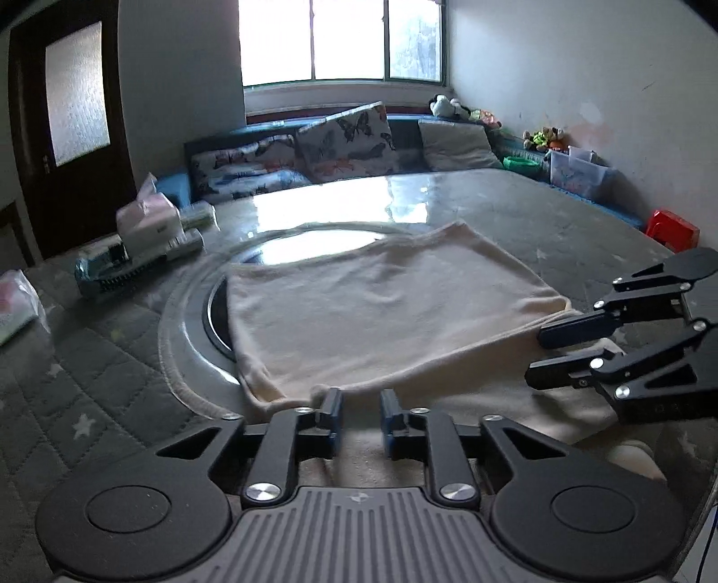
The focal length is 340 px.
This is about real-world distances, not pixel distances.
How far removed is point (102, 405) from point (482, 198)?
59.4 cm

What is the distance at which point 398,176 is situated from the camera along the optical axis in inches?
25.08

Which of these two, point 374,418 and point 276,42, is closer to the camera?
point 374,418

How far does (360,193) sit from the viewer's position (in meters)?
0.54

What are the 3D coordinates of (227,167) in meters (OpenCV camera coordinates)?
(-0.744, -0.827, 1.622)

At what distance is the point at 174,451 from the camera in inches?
2.87

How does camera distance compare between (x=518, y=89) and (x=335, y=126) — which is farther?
(x=518, y=89)

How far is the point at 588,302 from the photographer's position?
278mm

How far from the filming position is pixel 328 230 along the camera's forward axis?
420 millimetres

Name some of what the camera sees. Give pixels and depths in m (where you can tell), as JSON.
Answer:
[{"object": "cloth", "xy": [382, 305], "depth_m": 0.281}, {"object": "round glass inset", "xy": [287, 242]}, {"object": "table", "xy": [516, 211], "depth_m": 0.487}]

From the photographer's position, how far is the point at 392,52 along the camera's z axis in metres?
2.41

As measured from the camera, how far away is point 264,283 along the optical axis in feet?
1.02

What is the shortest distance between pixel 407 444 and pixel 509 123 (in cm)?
303.9

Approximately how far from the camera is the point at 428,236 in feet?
1.23

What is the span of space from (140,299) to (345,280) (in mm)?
220

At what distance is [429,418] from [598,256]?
412mm

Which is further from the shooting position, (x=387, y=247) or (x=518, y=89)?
(x=518, y=89)

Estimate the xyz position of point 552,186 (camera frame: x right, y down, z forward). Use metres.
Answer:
(1.284, -0.868, 1.847)
